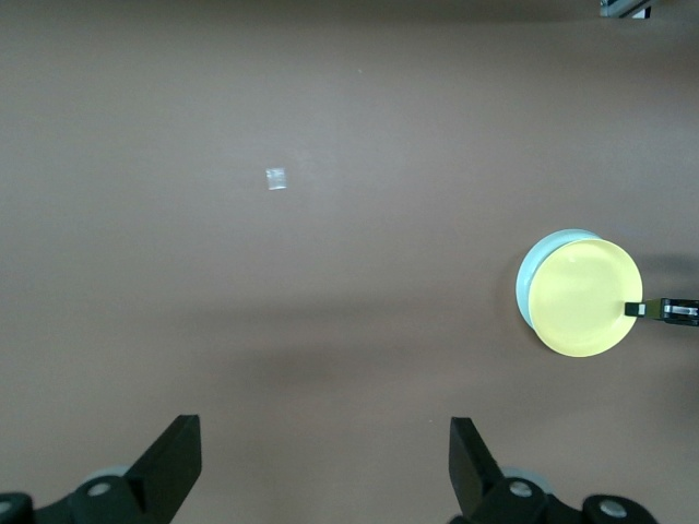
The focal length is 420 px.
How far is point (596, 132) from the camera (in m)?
0.650
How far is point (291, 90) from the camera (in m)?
0.601
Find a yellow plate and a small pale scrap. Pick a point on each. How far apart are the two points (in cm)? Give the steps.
Yellow plate: at (583, 284), depth ≈ 64.8 cm
Small pale scrap: at (275, 175), depth ≈ 61.2 cm
Offset in the image plane ≈ 49.3 cm
Depth offset = 64.8 - 61.2 = 3.6 cm
Straight-line distance = sqrt(offset in the image plane^2 + depth offset^2) = sqrt(49.3^2 + 3.6^2) = 49.4 cm
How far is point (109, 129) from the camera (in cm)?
58.3
